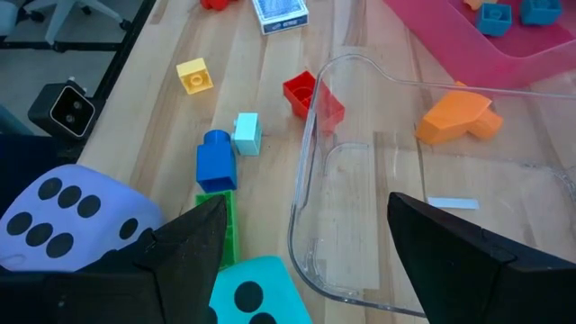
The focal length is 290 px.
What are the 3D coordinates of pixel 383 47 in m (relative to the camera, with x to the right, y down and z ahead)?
(0.124, -0.145, 0.369)

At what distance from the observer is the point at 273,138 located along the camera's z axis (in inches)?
12.41

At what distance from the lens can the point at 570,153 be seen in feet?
0.927

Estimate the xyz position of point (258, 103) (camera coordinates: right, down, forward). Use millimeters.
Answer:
(-32, -68, 340)

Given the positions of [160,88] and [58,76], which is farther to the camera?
[58,76]

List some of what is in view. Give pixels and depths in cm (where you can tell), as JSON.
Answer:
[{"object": "teal die", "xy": [256, 290], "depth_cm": 17.2}, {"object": "clear tray", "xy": [310, 135]}]

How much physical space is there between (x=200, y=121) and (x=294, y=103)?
111 millimetres

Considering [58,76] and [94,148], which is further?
[58,76]

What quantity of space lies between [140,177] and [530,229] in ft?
1.210

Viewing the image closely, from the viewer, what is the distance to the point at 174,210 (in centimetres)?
28.3

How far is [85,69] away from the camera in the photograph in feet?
5.414

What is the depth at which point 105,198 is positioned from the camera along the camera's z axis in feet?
0.687

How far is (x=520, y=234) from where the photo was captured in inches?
9.87

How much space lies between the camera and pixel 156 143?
1.056ft

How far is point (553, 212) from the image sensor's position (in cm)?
25.8

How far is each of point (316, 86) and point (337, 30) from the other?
22.6 centimetres

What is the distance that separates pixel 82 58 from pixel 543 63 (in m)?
2.087

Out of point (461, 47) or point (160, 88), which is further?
point (160, 88)
